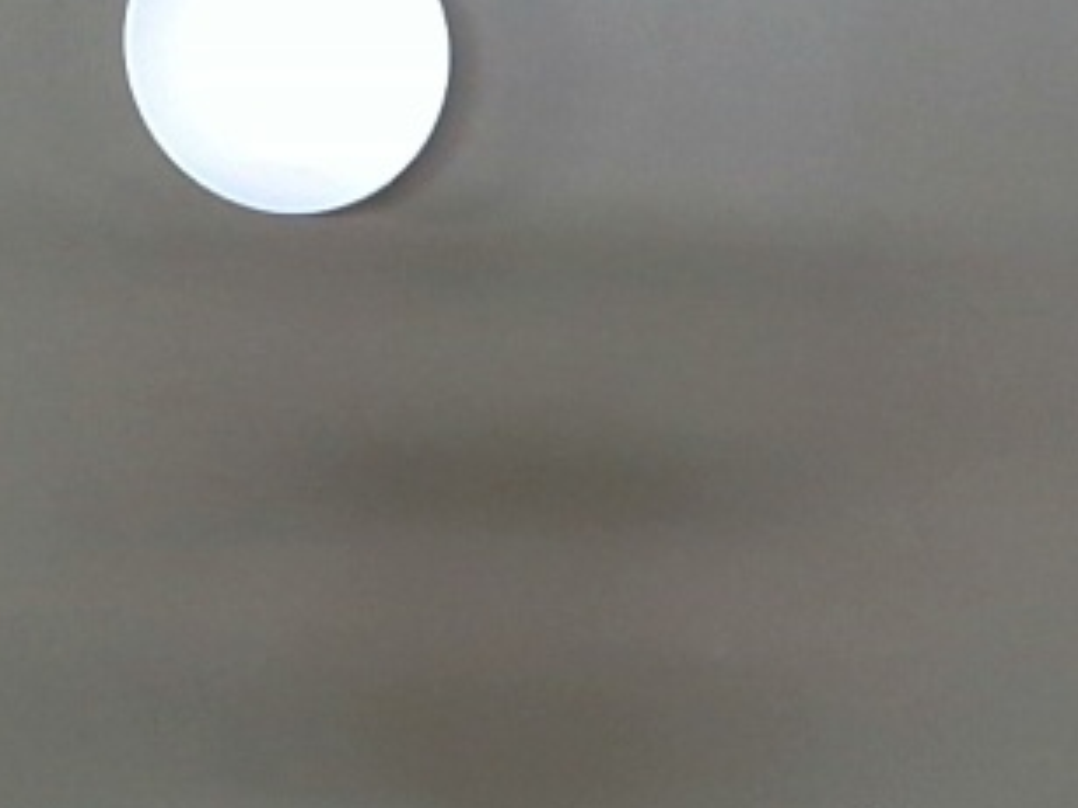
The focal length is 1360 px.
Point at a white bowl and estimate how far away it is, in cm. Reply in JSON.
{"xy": [285, 19], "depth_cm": 53.6}
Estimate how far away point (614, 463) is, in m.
0.590
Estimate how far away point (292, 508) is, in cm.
59.7
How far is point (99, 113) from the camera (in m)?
0.551
